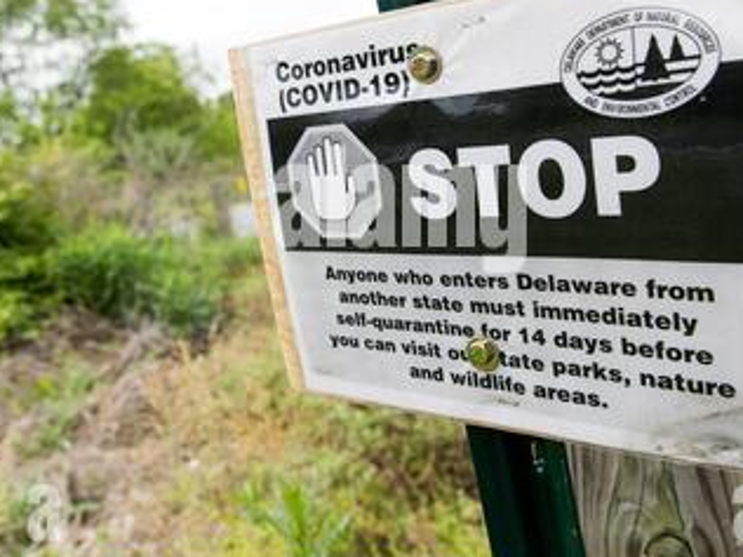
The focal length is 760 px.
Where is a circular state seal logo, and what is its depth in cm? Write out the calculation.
Location: (640, 62)
Edges: (563, 78), (718, 48)
Apparent size = √((718 − 563)² + (78 − 48)²) = 158 px
Physical size ≈ 9.4 cm
Distance from the camera = focal length × physical size ÷ apparent size = 760 × 9.4 ÷ 158 = 45.2 cm
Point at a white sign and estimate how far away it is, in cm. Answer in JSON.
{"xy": [560, 207], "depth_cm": 50.0}
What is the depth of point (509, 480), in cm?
59.6
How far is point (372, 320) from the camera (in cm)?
60.2
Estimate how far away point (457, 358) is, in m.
0.568
